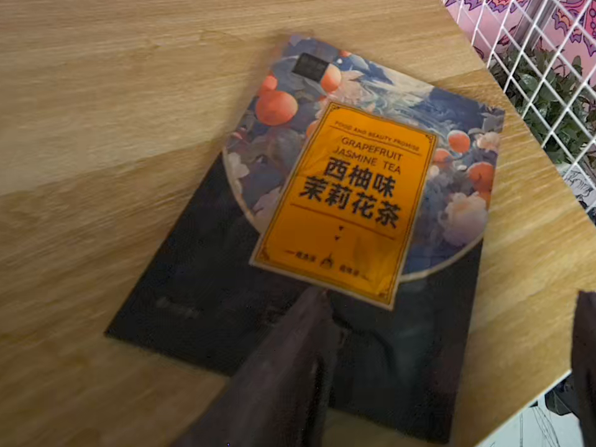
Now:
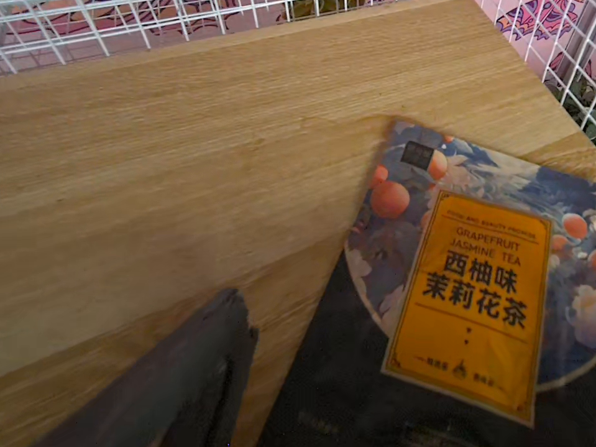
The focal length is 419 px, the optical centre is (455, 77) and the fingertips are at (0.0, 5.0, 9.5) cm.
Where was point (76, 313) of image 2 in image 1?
out of view
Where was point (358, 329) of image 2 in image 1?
[229, 224]
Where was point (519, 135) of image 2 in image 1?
[425, 66]
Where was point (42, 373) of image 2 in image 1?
out of view
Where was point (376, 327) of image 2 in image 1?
[248, 223]
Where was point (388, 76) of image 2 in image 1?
[300, 2]
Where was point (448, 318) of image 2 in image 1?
[322, 217]
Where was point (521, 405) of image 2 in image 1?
[383, 291]
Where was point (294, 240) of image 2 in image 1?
[177, 139]
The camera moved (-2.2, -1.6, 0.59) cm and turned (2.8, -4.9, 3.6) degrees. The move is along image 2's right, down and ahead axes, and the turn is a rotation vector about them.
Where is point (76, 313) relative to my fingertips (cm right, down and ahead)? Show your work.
Match in image 1: out of view, so can't triangulate
Estimated depth ~ 9.8 cm
Right of the camera ~ -8.9 cm
Down from the camera ~ 5.2 cm
From the fingertips = (right, down, depth) - fingertips = (-8.9, 5.2, 9.8) - (0.0, 5.0, 9.5) = (-8.9, 0.2, 0.3) cm
Between the fingers? no
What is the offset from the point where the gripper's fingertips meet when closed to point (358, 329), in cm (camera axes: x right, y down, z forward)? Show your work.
Match in image 1: (229, 224)
Lens distortion: small, but non-square pixels can throw off triangulation
Estimated depth ~ 10.5 cm
Right of the camera ~ -2.4 cm
Down from the camera ~ 5.9 cm
From the fingertips = (right, down, depth) - fingertips = (-2.4, 5.9, 10.5) - (0.0, 5.0, 9.5) = (-2.4, 0.9, 1.0) cm
Between the fingers? maybe
